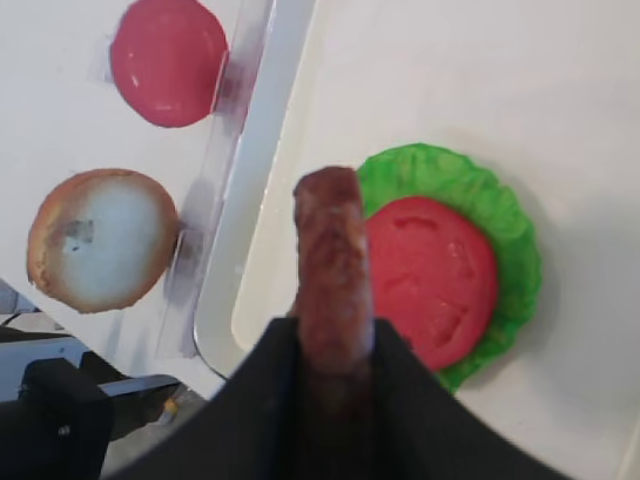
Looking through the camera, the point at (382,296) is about 27.5 centimetres away.
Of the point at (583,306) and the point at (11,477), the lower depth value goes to the point at (583,306).
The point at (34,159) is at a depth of 53.2 centimetres.
